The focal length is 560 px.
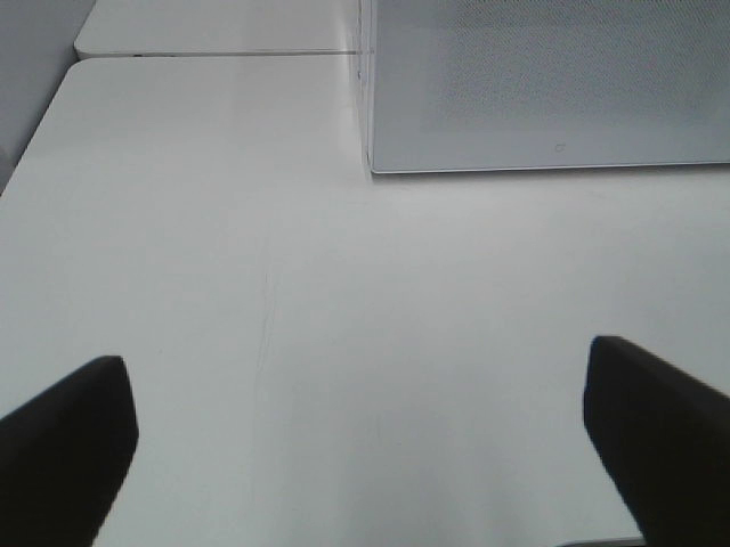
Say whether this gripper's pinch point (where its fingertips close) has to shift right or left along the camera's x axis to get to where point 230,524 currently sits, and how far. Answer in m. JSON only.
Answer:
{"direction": "left", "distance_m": 0.079}

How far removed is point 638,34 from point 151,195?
1.446 ft

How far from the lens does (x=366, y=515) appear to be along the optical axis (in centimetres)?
34.6

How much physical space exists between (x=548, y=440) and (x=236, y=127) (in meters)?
0.431

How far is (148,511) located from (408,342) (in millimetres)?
205

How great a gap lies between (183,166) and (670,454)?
53.4cm

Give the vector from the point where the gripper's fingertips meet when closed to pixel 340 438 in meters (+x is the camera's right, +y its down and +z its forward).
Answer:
(-0.015, 0.095, 0.258)

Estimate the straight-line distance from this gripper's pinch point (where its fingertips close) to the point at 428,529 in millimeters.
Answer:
263

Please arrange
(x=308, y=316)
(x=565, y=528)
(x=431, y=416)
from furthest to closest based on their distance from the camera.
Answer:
(x=308, y=316) → (x=431, y=416) → (x=565, y=528)

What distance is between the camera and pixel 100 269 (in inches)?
18.65

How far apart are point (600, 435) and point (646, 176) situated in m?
0.508

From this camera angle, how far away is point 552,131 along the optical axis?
50.9 cm

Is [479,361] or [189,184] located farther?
[189,184]

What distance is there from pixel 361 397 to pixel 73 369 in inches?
8.22

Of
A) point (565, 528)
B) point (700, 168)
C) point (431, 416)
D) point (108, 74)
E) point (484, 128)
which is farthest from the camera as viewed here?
point (108, 74)

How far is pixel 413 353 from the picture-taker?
42.2 cm

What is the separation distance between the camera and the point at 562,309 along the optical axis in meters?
0.450

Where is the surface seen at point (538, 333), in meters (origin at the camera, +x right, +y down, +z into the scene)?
(0.136, 0.065, 0.435)

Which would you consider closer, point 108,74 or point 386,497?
point 386,497

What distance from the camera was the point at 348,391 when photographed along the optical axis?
0.401 m

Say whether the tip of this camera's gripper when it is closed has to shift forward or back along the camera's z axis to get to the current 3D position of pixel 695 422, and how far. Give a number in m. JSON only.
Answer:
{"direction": "back", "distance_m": 0.034}

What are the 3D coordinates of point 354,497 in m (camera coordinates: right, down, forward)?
(-0.005, 0.155, 0.354)

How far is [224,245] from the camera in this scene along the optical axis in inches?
19.40

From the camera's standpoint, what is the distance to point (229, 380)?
0.407 metres

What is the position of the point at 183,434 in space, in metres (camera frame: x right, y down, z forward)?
(-0.121, 0.125, 0.380)

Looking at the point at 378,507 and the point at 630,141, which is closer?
the point at 378,507

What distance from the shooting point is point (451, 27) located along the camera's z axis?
16.86 inches
